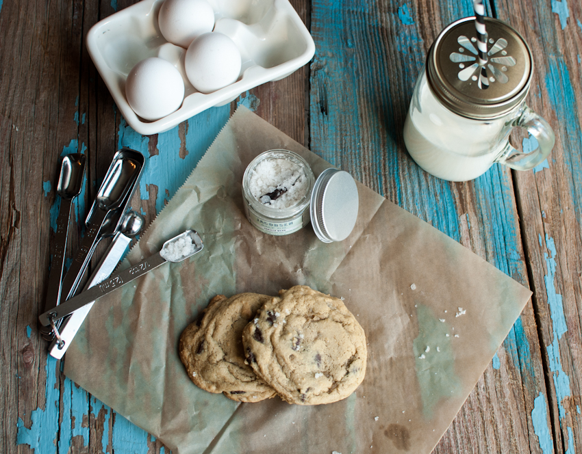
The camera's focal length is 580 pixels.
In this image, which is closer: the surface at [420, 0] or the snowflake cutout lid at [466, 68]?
The snowflake cutout lid at [466, 68]
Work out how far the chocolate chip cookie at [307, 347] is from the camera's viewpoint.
Roughly 40.2 cm
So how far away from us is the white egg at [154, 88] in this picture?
Roughly 39.8 cm
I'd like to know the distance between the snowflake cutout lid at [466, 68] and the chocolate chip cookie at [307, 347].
Roughly 21.1 cm
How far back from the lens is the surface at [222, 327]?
Roughly 41.6 cm
